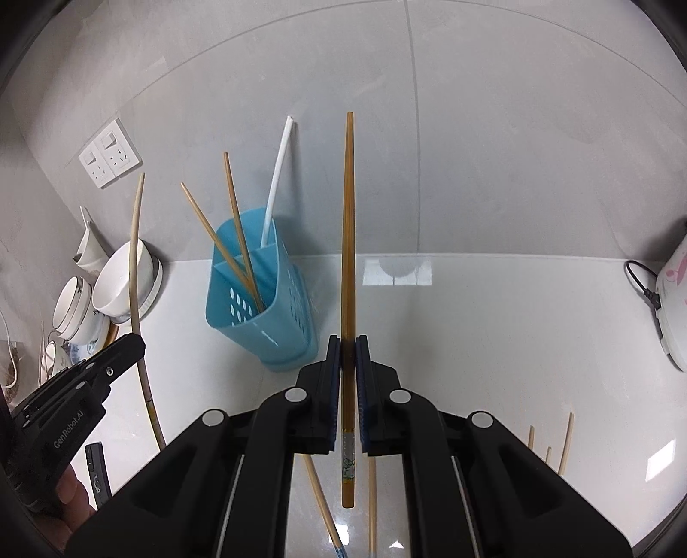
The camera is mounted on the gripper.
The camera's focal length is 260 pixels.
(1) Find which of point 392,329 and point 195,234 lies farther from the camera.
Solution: point 195,234
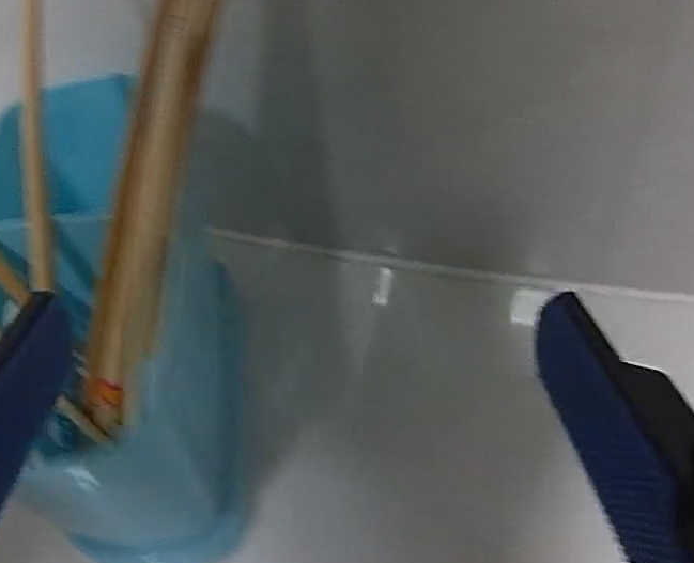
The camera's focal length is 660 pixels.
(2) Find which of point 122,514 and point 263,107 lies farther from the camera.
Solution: point 263,107
